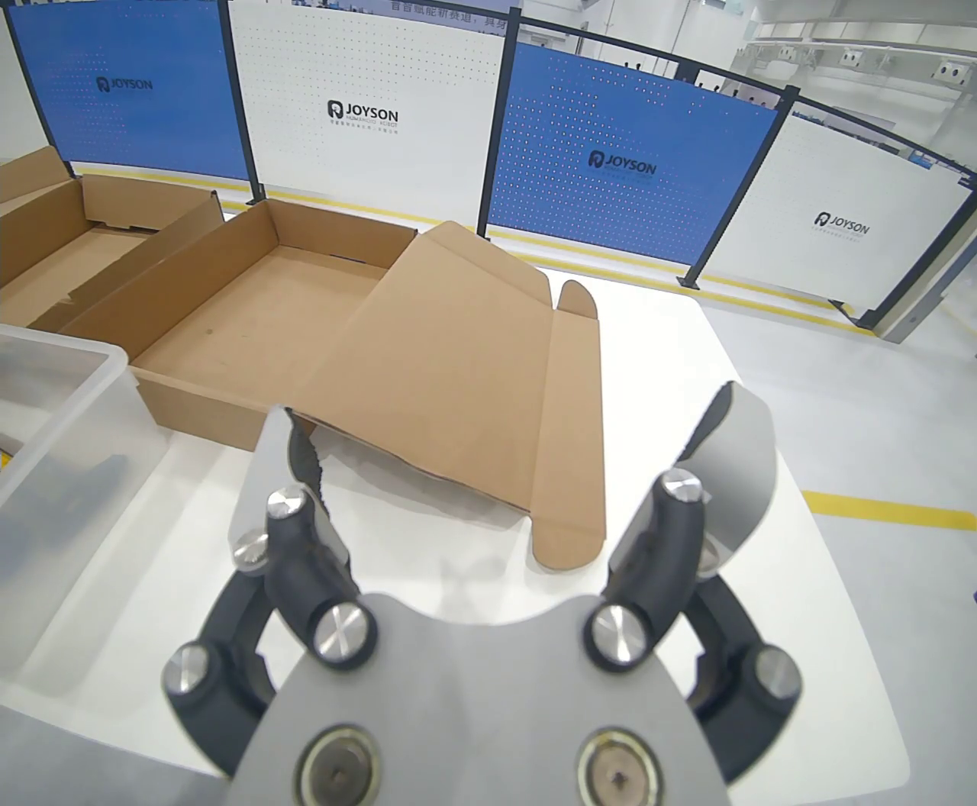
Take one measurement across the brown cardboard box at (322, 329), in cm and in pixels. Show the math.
Real span ≈ 48.3 cm
Opposite edges: (154, 267), (601, 432)
Apparent span = √((601 - 154)² + (432 - 267)²) = 476 px
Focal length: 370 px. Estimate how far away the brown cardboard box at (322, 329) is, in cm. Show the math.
Depth = focal length · real span / apparent span = 370 · 48.3 / 476 = 37.5 cm
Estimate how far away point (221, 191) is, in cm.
230.1
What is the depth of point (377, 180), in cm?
224.2
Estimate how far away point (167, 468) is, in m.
0.277
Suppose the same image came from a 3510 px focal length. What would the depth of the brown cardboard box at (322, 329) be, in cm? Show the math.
Depth = focal length · real span / apparent span = 3510 · 48.3 / 476 = 356.2 cm
